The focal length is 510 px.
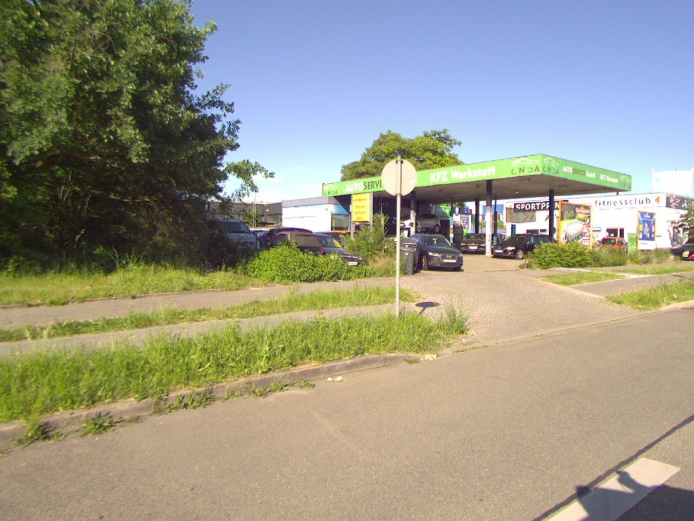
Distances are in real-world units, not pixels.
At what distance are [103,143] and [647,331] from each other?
12768 mm

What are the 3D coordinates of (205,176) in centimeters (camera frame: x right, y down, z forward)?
(-375, -213, 1342)

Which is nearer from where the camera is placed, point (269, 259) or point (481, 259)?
point (269, 259)

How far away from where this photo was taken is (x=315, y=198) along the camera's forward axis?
43381 millimetres

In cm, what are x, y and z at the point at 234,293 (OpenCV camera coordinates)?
(-276, 78, 1249)

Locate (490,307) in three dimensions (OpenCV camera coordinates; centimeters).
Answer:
(334, 105, 1190)

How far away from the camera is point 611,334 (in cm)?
894

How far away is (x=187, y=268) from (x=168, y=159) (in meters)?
4.06

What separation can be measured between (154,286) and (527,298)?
31.4ft

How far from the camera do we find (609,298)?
1440 centimetres

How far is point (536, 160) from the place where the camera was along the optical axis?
28134 mm

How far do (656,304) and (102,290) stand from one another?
14004mm

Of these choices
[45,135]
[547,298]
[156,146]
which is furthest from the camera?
[547,298]

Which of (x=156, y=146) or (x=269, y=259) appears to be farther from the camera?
(x=269, y=259)

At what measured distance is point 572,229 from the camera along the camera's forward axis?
28716 mm

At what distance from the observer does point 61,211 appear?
21347mm

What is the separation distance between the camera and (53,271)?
1260 centimetres

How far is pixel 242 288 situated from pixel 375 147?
48.1 meters

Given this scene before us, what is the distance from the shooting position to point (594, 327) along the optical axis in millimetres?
9871

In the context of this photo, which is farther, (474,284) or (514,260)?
(514,260)

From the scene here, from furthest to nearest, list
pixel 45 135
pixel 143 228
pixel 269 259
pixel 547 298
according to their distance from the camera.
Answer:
pixel 143 228, pixel 269 259, pixel 547 298, pixel 45 135

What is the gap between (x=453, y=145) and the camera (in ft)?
213

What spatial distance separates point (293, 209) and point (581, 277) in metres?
29.8
